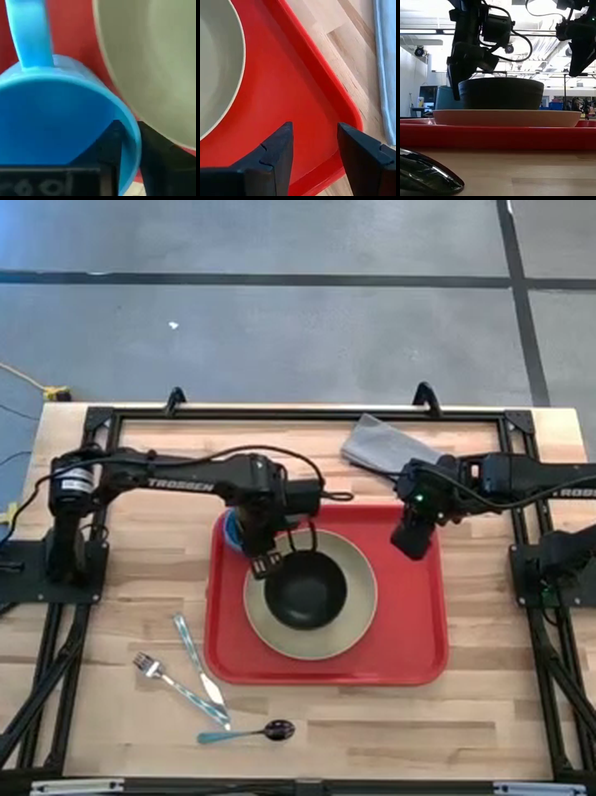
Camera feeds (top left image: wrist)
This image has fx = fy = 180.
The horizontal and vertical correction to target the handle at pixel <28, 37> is 5 cm left and 5 cm up.
